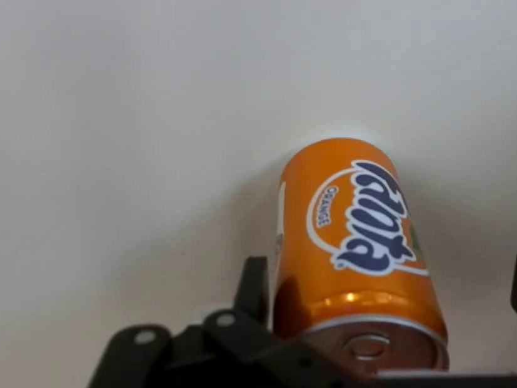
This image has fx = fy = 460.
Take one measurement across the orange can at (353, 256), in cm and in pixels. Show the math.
Actual size ≈ 5.1 cm
Edges: (277, 260), (421, 253)
Apparent size = √((421 − 277)² + (260 − 253)²) = 144 px
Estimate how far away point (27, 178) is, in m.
0.222
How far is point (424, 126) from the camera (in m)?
0.210
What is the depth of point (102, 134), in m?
0.208
